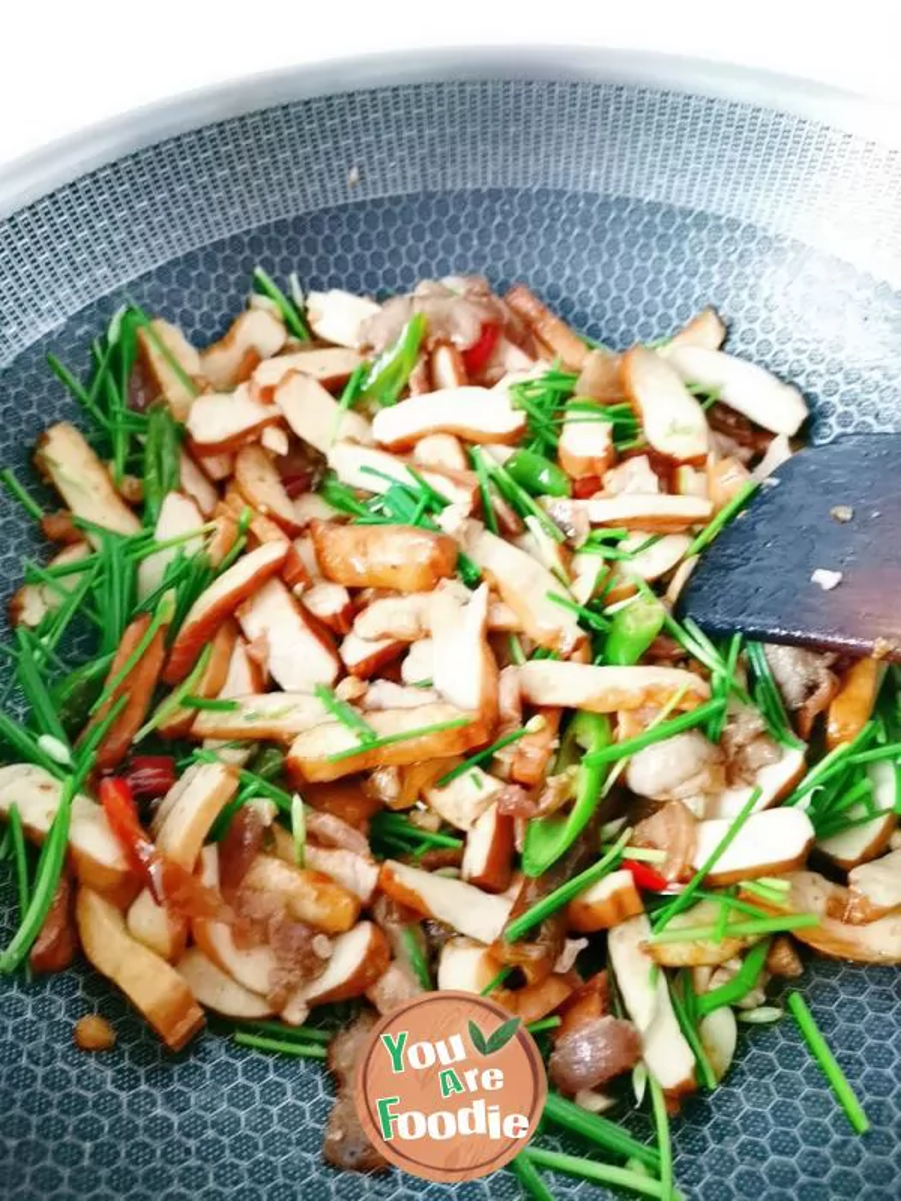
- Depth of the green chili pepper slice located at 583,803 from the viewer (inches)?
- Estimated at 17.4 in.
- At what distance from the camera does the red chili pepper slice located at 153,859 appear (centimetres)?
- 43.4 cm from the camera.
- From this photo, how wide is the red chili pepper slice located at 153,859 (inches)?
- Best guess: 0.3 in.
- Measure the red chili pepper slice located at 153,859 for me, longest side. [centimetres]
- I'd put the red chili pepper slice located at 153,859 at 4.6 cm.
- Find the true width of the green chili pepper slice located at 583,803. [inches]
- Around 0.6 in, I'd say.
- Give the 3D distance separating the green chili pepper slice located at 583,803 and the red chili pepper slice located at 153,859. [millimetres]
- 110 mm
